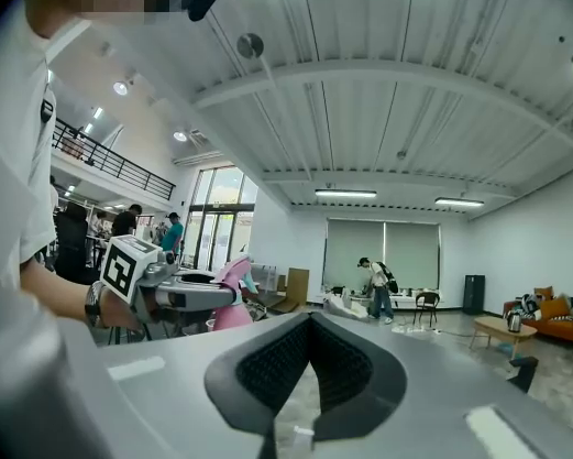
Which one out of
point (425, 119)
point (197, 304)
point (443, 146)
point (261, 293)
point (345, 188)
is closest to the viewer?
point (197, 304)

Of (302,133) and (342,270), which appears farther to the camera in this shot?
(342,270)

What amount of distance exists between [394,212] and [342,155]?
2949 mm

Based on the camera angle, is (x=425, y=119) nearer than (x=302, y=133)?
Yes

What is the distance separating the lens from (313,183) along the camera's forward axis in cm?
365.2

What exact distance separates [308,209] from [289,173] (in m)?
2.04

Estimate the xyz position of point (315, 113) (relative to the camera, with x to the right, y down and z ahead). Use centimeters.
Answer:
(30.8, -141.5, 178.5)

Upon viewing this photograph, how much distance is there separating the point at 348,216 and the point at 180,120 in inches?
266.23

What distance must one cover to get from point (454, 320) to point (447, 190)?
3048 millimetres

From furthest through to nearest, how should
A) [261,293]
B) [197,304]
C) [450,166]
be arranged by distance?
1. [261,293]
2. [450,166]
3. [197,304]

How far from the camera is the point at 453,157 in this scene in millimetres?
1702

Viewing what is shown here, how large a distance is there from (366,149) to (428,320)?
3.92 metres

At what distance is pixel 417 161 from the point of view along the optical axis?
209.3cm

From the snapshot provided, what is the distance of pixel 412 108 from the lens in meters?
1.30

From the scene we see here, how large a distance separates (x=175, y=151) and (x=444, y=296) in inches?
472.87

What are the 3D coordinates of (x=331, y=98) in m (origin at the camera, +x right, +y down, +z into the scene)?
(0.446, -1.449, 1.518)

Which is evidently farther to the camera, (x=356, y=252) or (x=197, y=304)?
(x=356, y=252)

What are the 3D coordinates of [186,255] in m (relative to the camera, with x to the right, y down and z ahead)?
(-4.360, 1.102, 6.791)

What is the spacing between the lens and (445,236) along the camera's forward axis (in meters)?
3.52

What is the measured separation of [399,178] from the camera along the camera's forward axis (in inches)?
98.63

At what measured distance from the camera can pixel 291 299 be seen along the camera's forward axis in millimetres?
4514

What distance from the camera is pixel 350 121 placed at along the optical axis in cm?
177.4

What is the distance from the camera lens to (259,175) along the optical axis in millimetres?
3230
